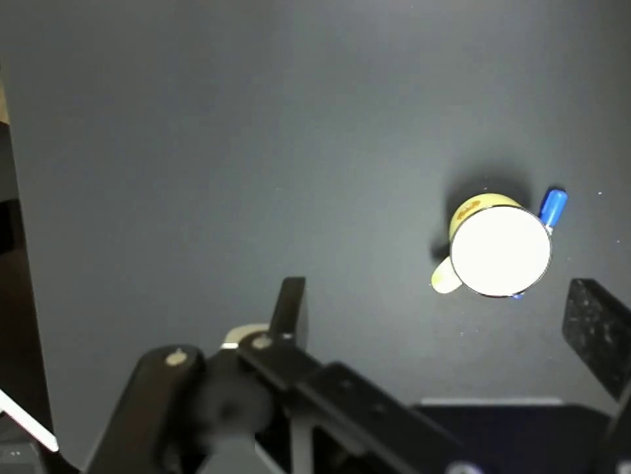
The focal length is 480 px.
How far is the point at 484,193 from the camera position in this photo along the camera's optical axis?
21.00 inches

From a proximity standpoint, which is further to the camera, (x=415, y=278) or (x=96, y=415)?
(x=96, y=415)

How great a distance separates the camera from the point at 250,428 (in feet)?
0.38

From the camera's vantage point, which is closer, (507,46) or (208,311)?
(507,46)

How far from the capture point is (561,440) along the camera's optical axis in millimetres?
83

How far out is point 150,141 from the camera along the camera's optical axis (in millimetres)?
591

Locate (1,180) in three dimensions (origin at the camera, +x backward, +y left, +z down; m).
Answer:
(-1.169, 0.721, -0.131)

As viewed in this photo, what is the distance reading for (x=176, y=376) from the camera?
0.334 ft

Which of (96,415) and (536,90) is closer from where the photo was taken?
(536,90)

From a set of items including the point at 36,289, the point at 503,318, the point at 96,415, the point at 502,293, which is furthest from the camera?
the point at 96,415

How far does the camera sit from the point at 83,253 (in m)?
0.66

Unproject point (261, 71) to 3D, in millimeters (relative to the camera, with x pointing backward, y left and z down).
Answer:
(-541, 59, -183)

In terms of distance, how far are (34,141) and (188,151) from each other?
0.649 ft

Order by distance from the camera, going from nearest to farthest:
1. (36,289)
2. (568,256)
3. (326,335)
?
(568,256)
(326,335)
(36,289)

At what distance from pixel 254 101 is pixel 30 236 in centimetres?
35.7

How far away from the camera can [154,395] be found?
97mm

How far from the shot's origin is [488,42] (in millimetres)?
487

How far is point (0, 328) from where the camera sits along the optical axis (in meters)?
1.27

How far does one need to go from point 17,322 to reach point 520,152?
132.7cm

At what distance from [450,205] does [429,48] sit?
0.17 meters

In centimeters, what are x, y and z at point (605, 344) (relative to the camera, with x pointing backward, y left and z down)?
(-13.0, -8.2, 3.0)

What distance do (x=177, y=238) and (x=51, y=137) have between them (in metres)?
0.19

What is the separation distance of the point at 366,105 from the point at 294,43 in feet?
0.33
